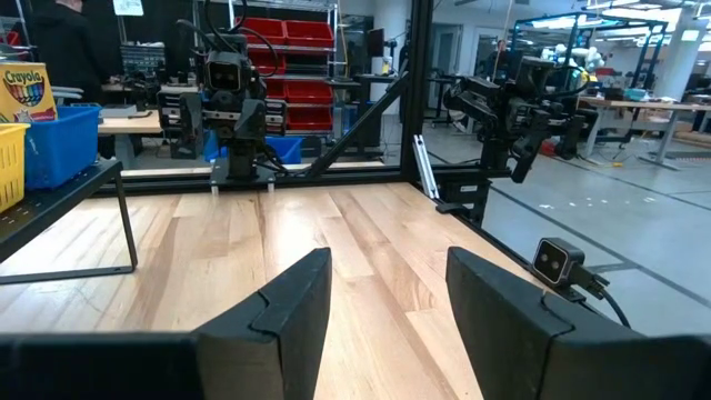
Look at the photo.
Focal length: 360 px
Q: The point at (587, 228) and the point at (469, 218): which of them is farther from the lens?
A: The point at (587, 228).
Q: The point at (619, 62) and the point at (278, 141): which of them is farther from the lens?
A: The point at (619, 62).
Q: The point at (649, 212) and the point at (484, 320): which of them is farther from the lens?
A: The point at (649, 212).
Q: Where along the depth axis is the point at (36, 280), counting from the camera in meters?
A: About 0.42 metres.
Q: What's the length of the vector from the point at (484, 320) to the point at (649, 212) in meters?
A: About 3.98 metres.
